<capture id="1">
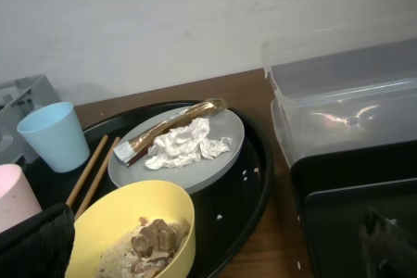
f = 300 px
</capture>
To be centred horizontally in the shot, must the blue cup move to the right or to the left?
right
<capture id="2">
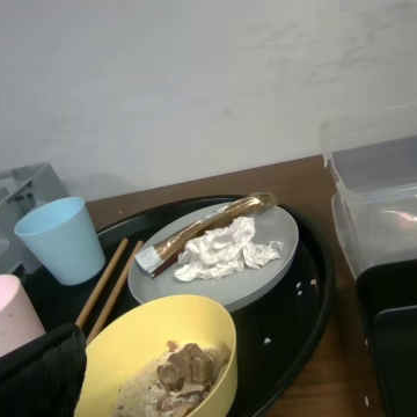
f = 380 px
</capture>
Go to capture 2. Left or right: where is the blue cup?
left
